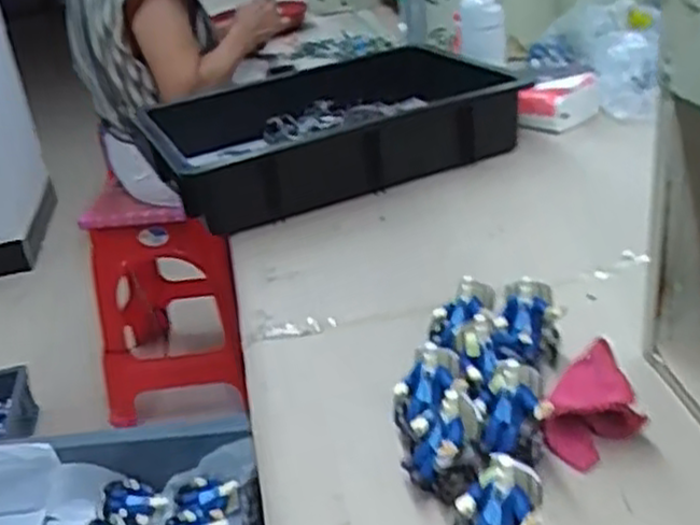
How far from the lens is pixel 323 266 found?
2.907 feet

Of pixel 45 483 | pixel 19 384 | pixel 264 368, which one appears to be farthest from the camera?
pixel 19 384

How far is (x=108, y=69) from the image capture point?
1.567 metres

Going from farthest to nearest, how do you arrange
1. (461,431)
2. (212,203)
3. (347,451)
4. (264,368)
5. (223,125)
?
1. (223,125)
2. (212,203)
3. (264,368)
4. (347,451)
5. (461,431)

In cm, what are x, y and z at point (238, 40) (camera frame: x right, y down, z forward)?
(-24.1, -48.1, 171.2)

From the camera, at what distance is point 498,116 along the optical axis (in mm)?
1013

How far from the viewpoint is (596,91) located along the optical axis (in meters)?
1.130

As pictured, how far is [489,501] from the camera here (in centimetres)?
44.7

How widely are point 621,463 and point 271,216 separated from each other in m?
0.574

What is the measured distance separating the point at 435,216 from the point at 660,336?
37.9 cm

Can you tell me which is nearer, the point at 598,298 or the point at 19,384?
the point at 598,298

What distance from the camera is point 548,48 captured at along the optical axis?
1.372m

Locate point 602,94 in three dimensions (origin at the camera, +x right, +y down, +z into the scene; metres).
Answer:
(0.357, -0.239, 1.134)

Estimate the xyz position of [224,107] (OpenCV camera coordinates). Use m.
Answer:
(-0.186, -0.231, 1.177)

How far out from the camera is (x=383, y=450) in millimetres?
549

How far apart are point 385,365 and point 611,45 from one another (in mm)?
723

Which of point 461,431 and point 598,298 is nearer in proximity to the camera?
point 461,431

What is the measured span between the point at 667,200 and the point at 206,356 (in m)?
1.412

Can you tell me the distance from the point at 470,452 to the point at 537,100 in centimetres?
77.1

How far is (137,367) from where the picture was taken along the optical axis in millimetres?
1828

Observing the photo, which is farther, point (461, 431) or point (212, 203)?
point (212, 203)

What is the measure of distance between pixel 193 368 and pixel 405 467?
4.661 ft

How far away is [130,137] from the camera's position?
1649 mm
